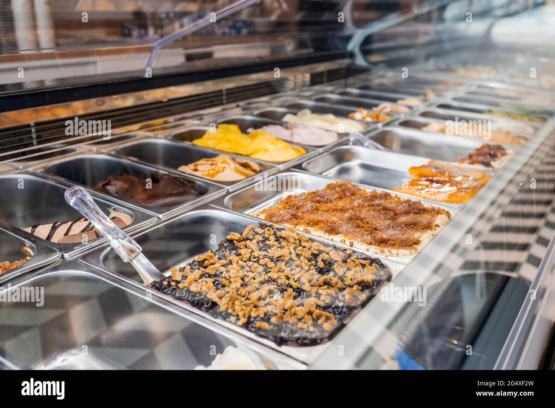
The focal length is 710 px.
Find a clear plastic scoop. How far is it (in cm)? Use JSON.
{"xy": [112, 234], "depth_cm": 84.6}
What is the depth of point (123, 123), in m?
1.231
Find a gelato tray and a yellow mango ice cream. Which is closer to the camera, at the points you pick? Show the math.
Gelato tray: at (336, 201), depth: about 105.2 cm
Yellow mango ice cream: at (249, 144), depth: about 126.7 cm
Comparison: 105.2 < 126.7
Closer to the camera: gelato tray
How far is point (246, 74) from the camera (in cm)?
150.1
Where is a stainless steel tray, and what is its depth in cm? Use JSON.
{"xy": [185, 249], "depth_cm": 97.0}
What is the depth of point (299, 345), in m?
0.729
